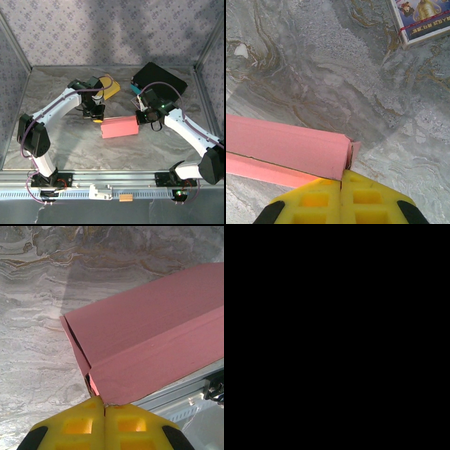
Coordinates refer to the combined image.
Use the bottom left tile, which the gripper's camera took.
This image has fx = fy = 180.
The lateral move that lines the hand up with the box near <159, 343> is 1.4 in to the right.
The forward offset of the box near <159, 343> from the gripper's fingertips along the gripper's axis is 1.3 in.
